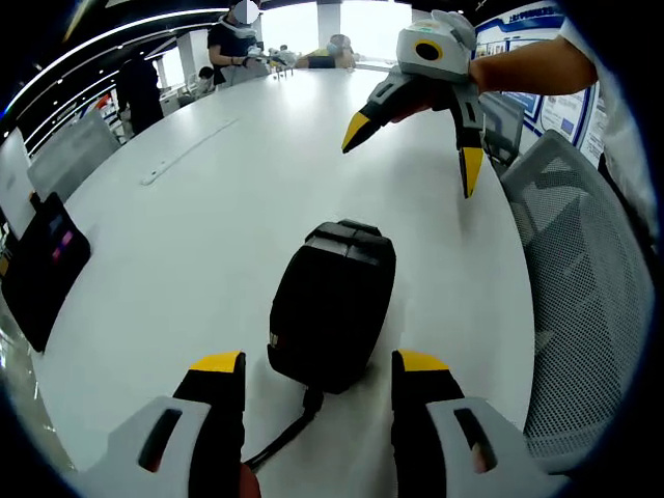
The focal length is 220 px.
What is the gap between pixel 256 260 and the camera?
7.65 inches

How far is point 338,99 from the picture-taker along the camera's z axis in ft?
1.813

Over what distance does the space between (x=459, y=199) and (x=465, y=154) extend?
0.103 metres

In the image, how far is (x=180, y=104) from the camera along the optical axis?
83.07 inches

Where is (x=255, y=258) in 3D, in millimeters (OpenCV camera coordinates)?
(-65, 6, 196)

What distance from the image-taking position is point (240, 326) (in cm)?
15.8

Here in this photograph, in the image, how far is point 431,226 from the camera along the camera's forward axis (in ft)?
0.720

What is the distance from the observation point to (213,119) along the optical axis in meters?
0.490

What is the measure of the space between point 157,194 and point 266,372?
325 mm

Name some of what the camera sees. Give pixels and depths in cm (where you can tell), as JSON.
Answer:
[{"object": "tape measure", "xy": [332, 303], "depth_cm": 7.8}, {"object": "mesh chair", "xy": [586, 270]}]

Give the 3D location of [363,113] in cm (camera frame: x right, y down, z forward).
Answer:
(3.9, -14.6, 19.6)

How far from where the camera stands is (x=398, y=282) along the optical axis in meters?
0.180

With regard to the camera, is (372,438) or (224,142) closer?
(372,438)

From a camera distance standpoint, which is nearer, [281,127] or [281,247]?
[281,247]

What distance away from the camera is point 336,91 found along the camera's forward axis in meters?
0.633

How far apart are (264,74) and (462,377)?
5.959 ft

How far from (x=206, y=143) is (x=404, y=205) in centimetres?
40.9

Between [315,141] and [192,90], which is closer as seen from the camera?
[315,141]
